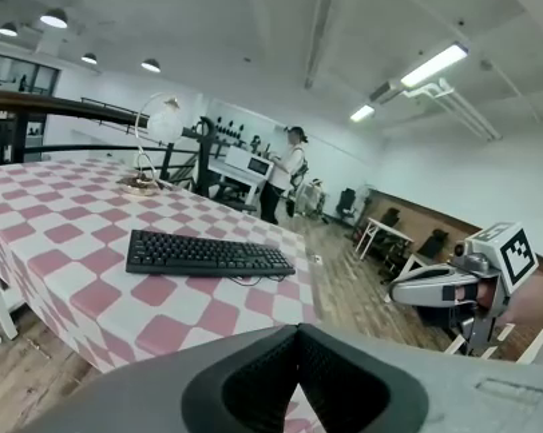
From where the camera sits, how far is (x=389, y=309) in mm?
2132

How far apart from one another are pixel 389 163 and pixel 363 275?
3717 millimetres

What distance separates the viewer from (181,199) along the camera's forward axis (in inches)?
34.61

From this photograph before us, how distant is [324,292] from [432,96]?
9.653ft

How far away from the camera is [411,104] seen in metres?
3.237

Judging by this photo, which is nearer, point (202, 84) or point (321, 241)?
point (321, 241)

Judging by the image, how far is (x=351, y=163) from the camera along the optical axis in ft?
19.040

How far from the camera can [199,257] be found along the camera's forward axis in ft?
1.552

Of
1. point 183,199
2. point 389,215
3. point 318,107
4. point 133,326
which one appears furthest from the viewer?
point 318,107

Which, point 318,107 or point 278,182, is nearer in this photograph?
point 278,182

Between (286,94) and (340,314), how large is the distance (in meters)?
6.002

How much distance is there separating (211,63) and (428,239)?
7255 mm

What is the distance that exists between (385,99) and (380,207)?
2813 millimetres

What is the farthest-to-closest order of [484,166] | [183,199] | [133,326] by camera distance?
[484,166]
[183,199]
[133,326]

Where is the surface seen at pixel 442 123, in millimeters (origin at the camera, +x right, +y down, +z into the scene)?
(3348, -1928, 3026)

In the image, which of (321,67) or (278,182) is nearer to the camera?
(278,182)

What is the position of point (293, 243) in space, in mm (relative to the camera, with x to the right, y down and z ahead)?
(96, 122, 885)

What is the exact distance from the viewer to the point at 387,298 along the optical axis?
7.571ft

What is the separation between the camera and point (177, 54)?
16.999 feet

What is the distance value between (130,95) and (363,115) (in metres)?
7.540

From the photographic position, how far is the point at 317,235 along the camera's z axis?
399.0 centimetres

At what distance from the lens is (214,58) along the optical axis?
525.6 cm

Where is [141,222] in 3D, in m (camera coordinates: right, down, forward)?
(-0.394, 0.016, 0.570)
